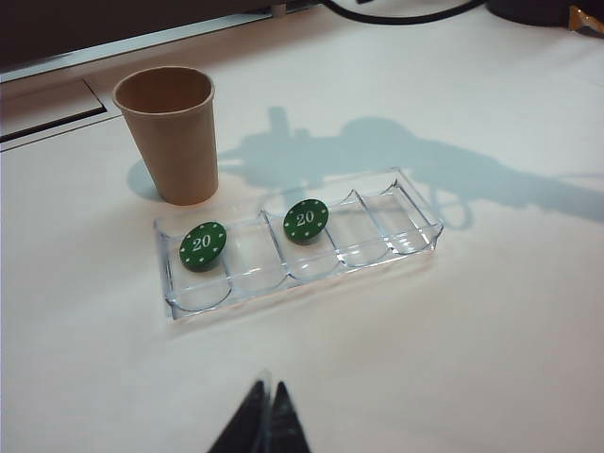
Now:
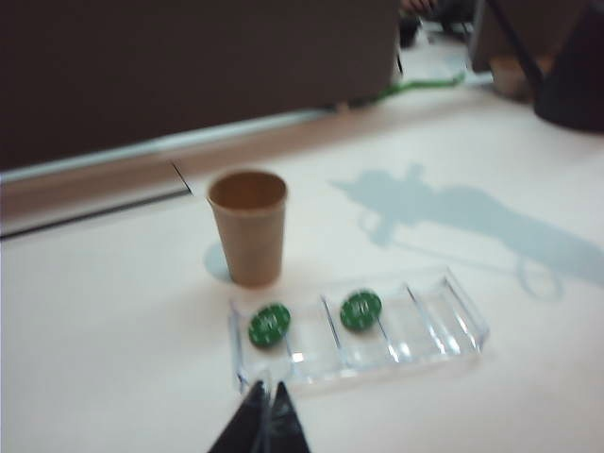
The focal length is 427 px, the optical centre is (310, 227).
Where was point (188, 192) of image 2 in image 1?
[103, 111]
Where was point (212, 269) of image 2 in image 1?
[138, 189]
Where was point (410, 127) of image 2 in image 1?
[354, 28]
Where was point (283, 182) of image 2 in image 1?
[206, 77]
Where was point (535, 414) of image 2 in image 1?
[493, 306]
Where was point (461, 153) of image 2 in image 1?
[411, 52]
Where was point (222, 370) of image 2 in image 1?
[151, 296]
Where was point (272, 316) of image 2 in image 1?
[205, 234]
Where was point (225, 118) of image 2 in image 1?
[141, 24]
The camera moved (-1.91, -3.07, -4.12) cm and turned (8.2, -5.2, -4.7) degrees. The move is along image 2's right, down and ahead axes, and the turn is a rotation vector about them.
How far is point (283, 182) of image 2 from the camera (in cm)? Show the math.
In image 1: (206, 77)
Lens distortion: small
Without the rotation = (206, 77) rotated by (-8.2, 5.2, 4.7) degrees = (259, 139)
Shift in y = 139 - 182 = -43 px
Pixels from centre = 139 - 227 = -88 px
Depth = (focal length · move down - pixels from centre · move ahead) / shift = (427 · (-3.07) - (-88) · (-4.12)) / (-43) = (-1310.89 - 362.56) / (-43) = -1673.45 / (-43) = 38.9 cm
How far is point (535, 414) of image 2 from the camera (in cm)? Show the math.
In image 1: (493, 306)
Lens distortion: small
Without the rotation = (493, 306) rotated by (-8.2, 5.2, 4.7) degrees = (539, 395)
Shift in y = 395 - 414 = -19 px
Pixels from centre = 395 - 227 = 168 px
Depth = (focal length · move down - pixels from centre · move ahead) / shift = (427 · (-3.07) - 168 · (-4.12)) / (-19) = (-1310.89 - (-692.16)) / (-19) = -618.73 / (-19) = 32.6 cm
